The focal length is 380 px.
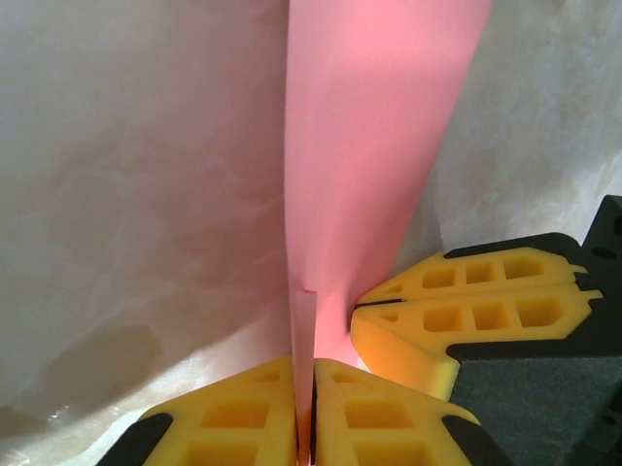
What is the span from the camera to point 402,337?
0.343ft

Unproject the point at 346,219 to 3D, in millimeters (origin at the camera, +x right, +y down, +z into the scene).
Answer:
(13, -5, 117)

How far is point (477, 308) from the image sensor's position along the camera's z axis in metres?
0.11

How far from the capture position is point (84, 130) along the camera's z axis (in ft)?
0.25

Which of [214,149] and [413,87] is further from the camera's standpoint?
[413,87]

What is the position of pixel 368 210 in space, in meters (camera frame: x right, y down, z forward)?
(0.020, -0.008, 0.121)

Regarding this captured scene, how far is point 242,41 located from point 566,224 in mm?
200

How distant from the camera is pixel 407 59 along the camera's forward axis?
0.382 feet

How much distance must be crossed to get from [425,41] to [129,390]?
5.15 inches

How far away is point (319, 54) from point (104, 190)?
0.06 meters

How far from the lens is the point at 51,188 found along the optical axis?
0.249 ft

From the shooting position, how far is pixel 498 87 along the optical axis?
5.86 inches

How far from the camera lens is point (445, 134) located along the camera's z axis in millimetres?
138

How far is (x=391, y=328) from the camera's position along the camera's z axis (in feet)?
0.36

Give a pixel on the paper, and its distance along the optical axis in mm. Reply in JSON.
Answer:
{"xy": [368, 147], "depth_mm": 116}

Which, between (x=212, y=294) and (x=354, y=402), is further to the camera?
(x=212, y=294)

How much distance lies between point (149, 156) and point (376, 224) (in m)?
0.07

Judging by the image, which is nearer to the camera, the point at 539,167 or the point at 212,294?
the point at 212,294
